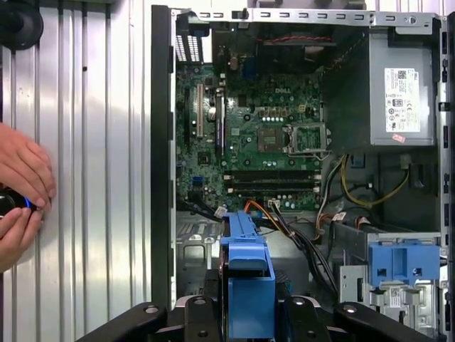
Determine the physical width of the power supply label at pixel x=400, y=81. Use centimeters. Roughly is fine.
About 4 centimetres
what is distance between the blue carrier bracket at pixel x=252, y=274 and the power supply label at pixel x=400, y=81
Use centimeters. Roughly is fine.
About 33 centimetres
Range to the power supply label at pixel x=400, y=81? Use centimeters. Roughly is fine.
About 34 centimetres
Estimate the physical length of the power supply label at pixel x=400, y=81 from the picture. Use centimeters. Roughly is fine.
About 8 centimetres
